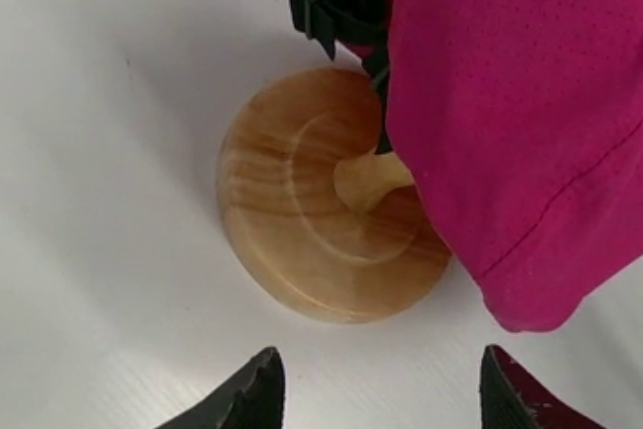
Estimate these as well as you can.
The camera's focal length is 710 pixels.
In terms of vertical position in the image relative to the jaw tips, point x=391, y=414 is further down.
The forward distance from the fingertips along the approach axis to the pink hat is 11 centimetres.
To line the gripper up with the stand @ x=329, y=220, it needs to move 3 centimetres left.
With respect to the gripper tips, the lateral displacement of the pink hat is 6 centimetres right.
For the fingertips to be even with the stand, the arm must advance 18 centimetres.
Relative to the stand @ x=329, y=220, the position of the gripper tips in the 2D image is lower.
